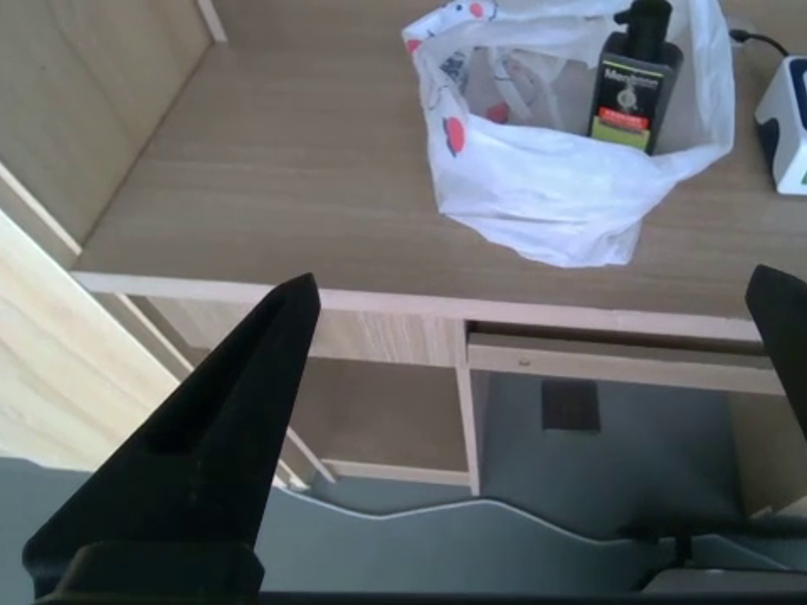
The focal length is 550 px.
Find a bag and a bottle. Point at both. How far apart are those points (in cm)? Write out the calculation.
Bag: at (552, 190), depth ≈ 39.7 cm
Bottle: at (641, 57), depth ≈ 42.9 cm
Offset across the image ≈ 13.6 cm
Depth offset = 42.9 − 39.7 = 3.2 cm
Straight-line distance = √(offset across the image² + depth offset²) = √(13.6² + 3.2²) = 14.0 cm
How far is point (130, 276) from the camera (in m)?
0.439
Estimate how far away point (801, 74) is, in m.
0.472
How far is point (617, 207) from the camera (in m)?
0.412
